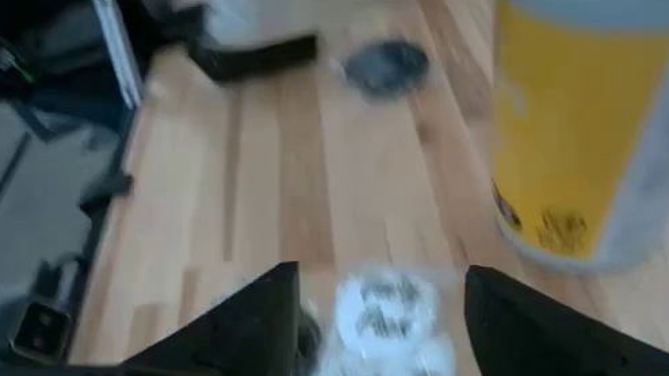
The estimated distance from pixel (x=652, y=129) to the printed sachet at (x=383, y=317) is 17.6 cm.
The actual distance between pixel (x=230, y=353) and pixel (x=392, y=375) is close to 22.3 cm.
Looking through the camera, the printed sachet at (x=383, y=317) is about 27.8 cm away.
